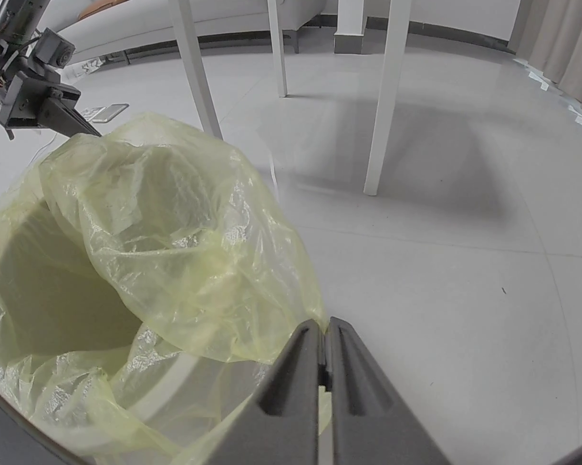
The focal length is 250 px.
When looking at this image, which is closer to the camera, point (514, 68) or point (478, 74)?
point (478, 74)

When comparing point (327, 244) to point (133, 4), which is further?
point (133, 4)

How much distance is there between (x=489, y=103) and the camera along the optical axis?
65.1 centimetres

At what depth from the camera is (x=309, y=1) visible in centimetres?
92.4

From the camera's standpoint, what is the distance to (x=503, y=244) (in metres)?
0.357

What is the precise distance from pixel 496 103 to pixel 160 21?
169.1 cm

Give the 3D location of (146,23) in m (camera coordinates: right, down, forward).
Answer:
(-0.868, -1.127, 0.995)

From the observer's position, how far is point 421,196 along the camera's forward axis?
44.3 centimetres

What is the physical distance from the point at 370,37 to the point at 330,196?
1413 mm

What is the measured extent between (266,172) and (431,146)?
409 millimetres

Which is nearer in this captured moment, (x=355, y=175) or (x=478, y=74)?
(x=355, y=175)

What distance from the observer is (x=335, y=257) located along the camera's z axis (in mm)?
394

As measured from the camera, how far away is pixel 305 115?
651mm

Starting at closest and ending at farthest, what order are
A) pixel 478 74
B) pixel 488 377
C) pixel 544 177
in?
pixel 488 377 → pixel 544 177 → pixel 478 74

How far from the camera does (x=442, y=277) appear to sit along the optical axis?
34.6 cm

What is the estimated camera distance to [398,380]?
0.280m

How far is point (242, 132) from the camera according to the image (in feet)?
2.067

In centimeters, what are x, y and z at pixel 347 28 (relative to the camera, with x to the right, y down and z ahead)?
(24.4, -95.0, 90.0)

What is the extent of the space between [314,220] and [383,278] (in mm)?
156

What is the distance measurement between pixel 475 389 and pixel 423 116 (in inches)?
26.58

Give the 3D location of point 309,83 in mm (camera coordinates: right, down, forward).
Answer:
(57, -538, 792)

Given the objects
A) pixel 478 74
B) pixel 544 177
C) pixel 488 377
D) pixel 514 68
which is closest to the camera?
pixel 488 377

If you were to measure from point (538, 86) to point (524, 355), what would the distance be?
4.793 ft
